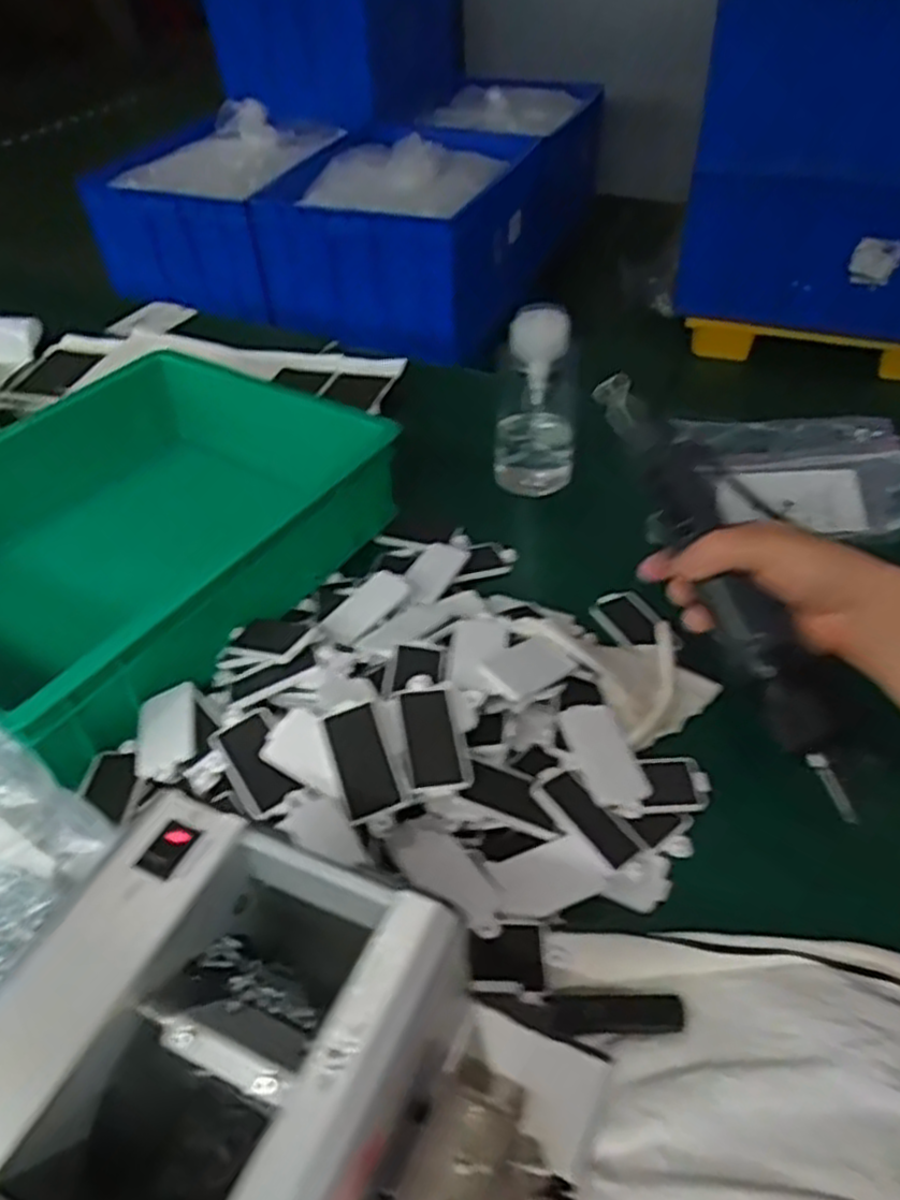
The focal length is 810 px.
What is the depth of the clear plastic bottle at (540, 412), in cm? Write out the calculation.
Edge pixels: (543, 303), (531, 498)
True span ≈ 15.8 cm
Span in the image = sqrt((543 - 531)^2 + (498 - 303)^2) = 195 px
Depth = focal length * true span / span in the image = 810 * 15.8 / 195 = 65.6 cm
